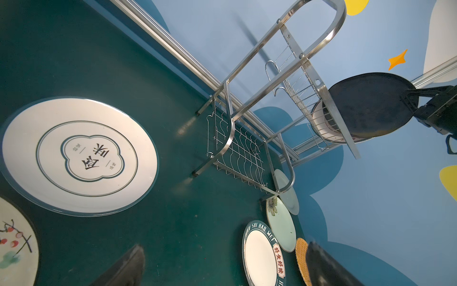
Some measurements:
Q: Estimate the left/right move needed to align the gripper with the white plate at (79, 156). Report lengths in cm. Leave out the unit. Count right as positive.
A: -23
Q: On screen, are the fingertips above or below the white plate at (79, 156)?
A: Below.
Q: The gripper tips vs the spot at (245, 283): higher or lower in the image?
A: Higher.
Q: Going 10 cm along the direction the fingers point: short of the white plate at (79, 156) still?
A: Yes.
